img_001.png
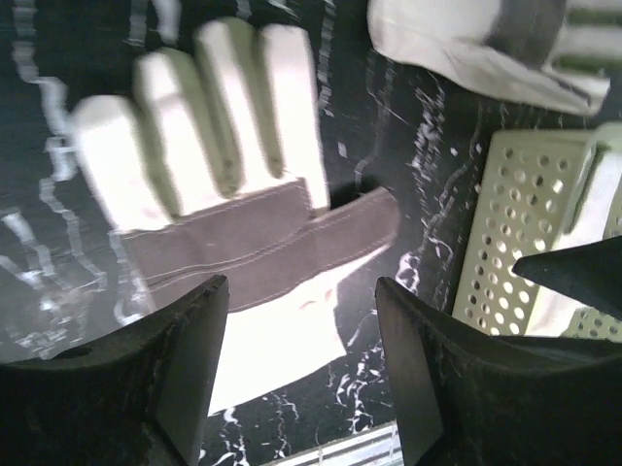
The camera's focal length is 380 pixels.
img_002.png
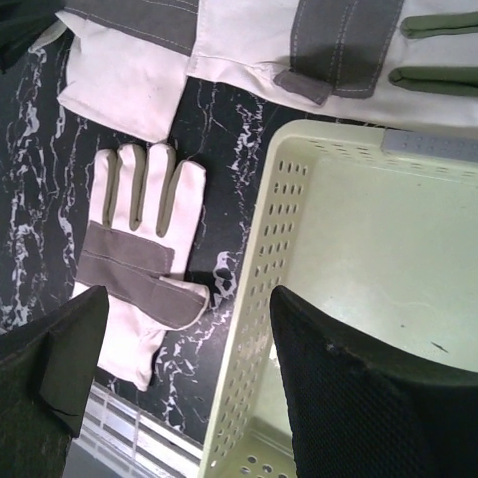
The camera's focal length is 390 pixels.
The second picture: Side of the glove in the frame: left.
